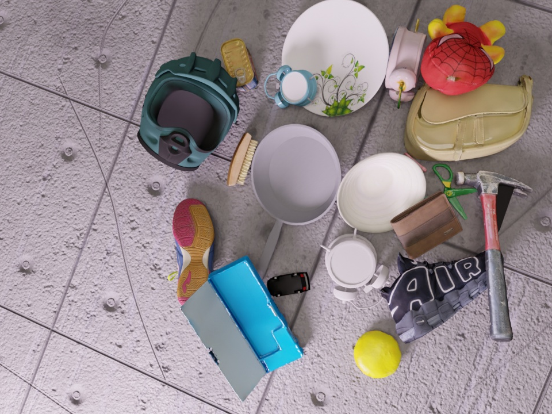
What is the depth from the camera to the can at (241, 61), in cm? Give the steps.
Opposite edges: (230, 39), (247, 90)
Actual size across the line of sight ~ 11.3 cm
Size in the image = sqrt((247 - 230)**2 + (90 - 39)**2) = 54 px
Focal length ~ 530 px
Distance = focal length * actual size / size in the image = 530 * 11.3 / 54 = 110.9 cm
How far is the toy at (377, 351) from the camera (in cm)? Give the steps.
Opposite edges: (377, 330), (377, 378)
Actual size across the line of sight ~ 9.7 cm
Size in the image = 378 - 330 = 48 px
Distance = focal length * actual size / size in the image = 530 * 9.7 / 48 = 107.1 cm
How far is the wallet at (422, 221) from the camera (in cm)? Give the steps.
Opposite edges: (398, 240), (453, 209)
Actual size across the line of sight ~ 12.3 cm
Size in the image = sqrt((453 - 398)**2 + (240 - 209)**2) = 63 px
Distance = focal length * actual size / size in the image = 530 * 12.3 / 63 = 103.5 cm
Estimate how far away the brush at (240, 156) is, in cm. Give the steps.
Opposite edges: (249, 132), (231, 186)
Actual size across the line of sight ~ 11.8 cm
Size in the image = sqrt((249 - 231)**2 + (186 - 132)**2) = 57 px
Distance = focal length * actual size / size in the image = 530 * 11.8 / 57 = 109.7 cm
